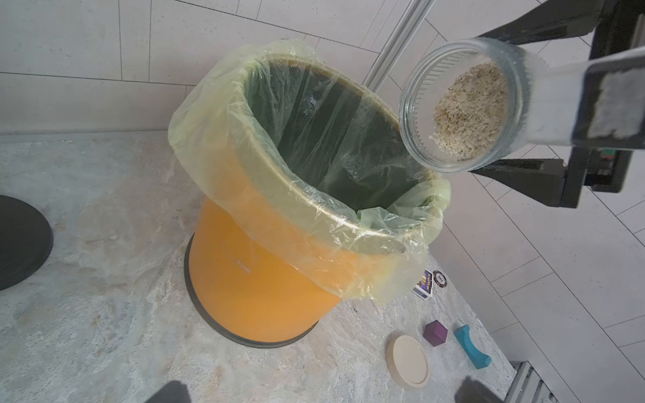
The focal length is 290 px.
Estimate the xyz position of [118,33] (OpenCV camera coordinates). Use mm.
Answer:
(-272, -209, 406)

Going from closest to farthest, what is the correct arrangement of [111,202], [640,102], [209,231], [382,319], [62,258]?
[640,102], [209,231], [62,258], [111,202], [382,319]

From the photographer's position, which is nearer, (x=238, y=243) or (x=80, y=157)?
(x=238, y=243)

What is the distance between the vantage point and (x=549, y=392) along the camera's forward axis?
60.9 centimetres

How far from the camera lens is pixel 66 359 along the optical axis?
284mm

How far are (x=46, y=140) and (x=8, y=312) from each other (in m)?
0.231

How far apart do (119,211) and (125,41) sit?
21.9 cm

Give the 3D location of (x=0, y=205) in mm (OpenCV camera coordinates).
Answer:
(-362, 5, 328)

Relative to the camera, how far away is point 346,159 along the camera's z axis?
0.389m

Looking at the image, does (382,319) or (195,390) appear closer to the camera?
(195,390)

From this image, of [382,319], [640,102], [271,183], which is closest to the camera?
[640,102]

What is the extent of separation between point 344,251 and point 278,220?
0.181ft

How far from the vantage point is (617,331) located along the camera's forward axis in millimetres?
518

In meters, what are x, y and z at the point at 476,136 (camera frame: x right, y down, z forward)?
(0.094, -0.036, 0.177)

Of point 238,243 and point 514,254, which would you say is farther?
point 514,254

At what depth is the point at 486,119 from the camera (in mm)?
170

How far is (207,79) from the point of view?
276mm

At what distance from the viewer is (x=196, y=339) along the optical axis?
0.347 meters

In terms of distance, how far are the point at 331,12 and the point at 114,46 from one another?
1.213 ft

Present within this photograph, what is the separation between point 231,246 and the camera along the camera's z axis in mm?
274

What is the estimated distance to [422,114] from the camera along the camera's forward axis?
204mm

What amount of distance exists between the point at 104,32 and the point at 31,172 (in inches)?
7.63

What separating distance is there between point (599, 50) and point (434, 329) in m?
0.471
